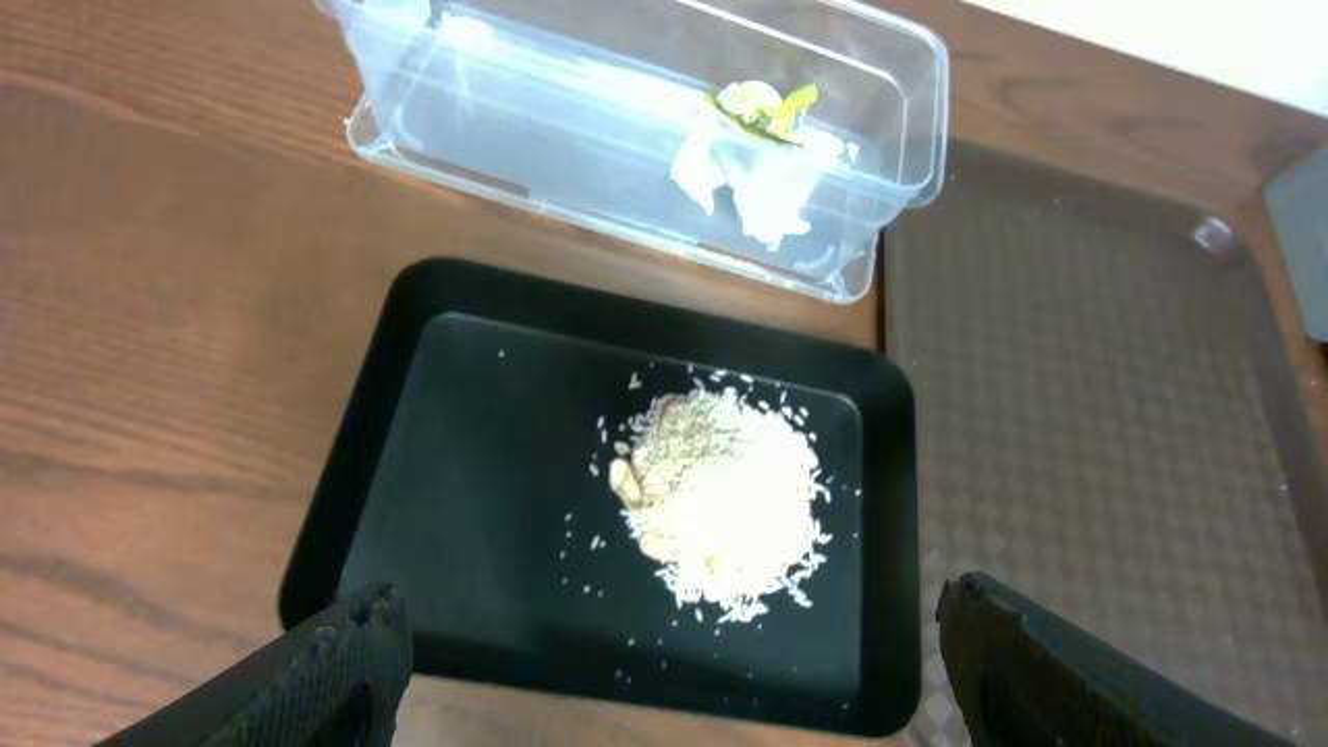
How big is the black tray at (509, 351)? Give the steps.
True span ≈ 27.7 cm
Edges: (334, 444), (918, 571)
Span in pixels = √((918 − 334)² + (571 − 444)²) = 598 px
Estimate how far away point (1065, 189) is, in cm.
49.9
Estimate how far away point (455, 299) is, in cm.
35.5
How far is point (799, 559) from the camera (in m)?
0.345
